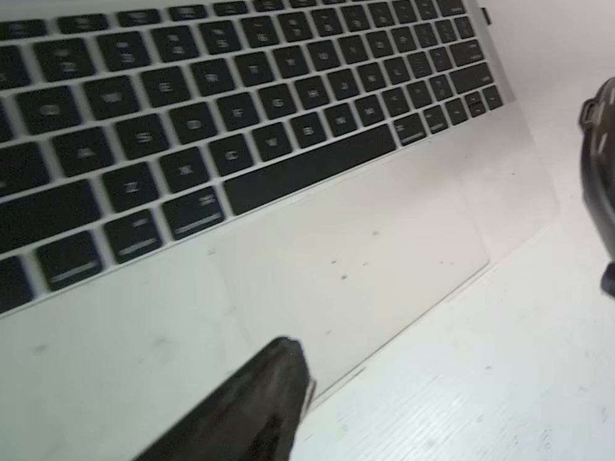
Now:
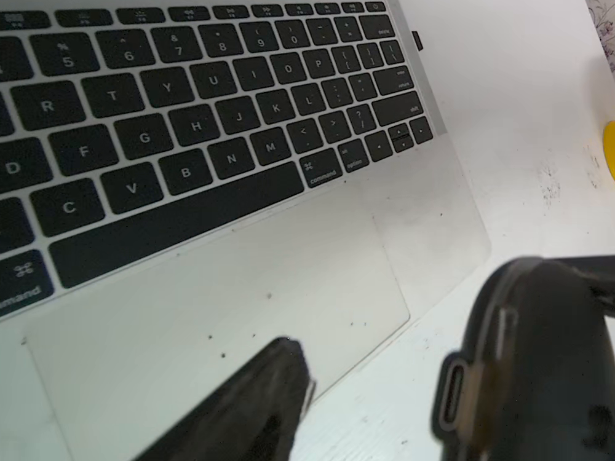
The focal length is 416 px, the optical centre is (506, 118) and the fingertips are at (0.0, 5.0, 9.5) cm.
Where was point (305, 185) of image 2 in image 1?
[398, 144]
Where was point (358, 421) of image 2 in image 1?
[449, 344]
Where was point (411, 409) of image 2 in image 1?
[493, 341]
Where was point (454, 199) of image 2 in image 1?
[524, 161]
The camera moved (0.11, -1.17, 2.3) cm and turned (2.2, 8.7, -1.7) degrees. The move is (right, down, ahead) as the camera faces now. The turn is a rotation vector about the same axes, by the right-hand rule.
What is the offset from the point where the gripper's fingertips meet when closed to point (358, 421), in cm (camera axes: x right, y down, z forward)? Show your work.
Same point in image 1: (449, 344)
Lens distortion: small
Corrected for the turn = (449, 344) rotated by (-2.2, -8.7, 1.7) degrees = (373, 371)
Shift in y = 371 - 421 = -50 px
Pixels from centre = 371 - 118 = 253 px
Depth = (focal length * move down - pixels from centre * move ahead) / shift = (416 * (-1.17) - 253 * 2.3) / (-50) = (-486.72 - 581.9) / (-50) = -1068.62 / (-50) = 21.4 cm
Right of the camera ~ -7.6 cm
Down from the camera ~ 14.6 cm
Offset = (right, down, depth) - fingertips = (-7.6, 14.6, 21.4) - (0.0, 5.0, 9.5) = (-7.6, 9.6, 11.9) cm
Would the fingertips close on that exact spot? no
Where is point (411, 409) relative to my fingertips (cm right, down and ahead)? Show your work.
Same point in image 1: (493, 341)
Lens distortion: small
Corrected for the turn = (493, 341) rotated by (-2.2, -8.7, 1.7) degrees = (421, 365)
Shift in y = 365 - 409 = -44 px
Pixels from centre = 365 - 118 = 247 px
Depth = (focal length * move down - pixels from centre * move ahead) / shift = (416 * (-1.17) - 247 * 2.3) / (-44) = (-486.72 - 568.1) / (-44) = -1054.82 / (-44) = 24.0 cm
Right of the camera ~ -5.5 cm
Down from the camera ~ 15.7 cm
Offset = (right, down, depth) - fingertips = (-5.5, 15.7, 24.0) - (0.0, 5.0, 9.5) = (-5.5, 10.7, 14.5) cm
Would the fingertips close on that exact spot? no
